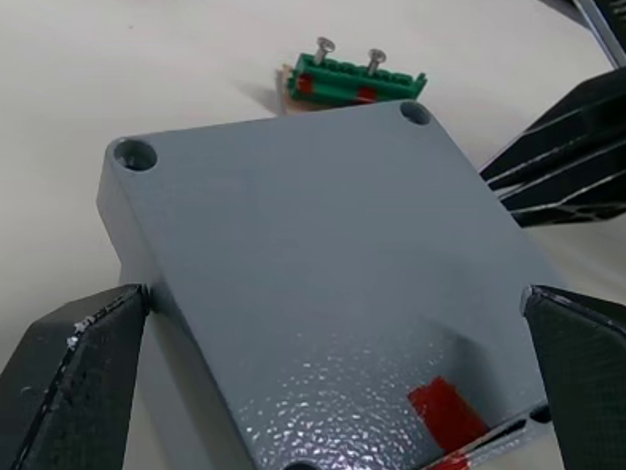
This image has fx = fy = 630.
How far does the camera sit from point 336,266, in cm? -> 10.6 centimeters
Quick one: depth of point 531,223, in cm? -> 15.1 centimeters
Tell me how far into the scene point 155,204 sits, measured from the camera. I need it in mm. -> 101 millimeters
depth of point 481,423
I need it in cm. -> 9.8 centimeters
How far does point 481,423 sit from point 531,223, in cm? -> 6.6 centimeters
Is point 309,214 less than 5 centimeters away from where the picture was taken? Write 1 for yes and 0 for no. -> 0
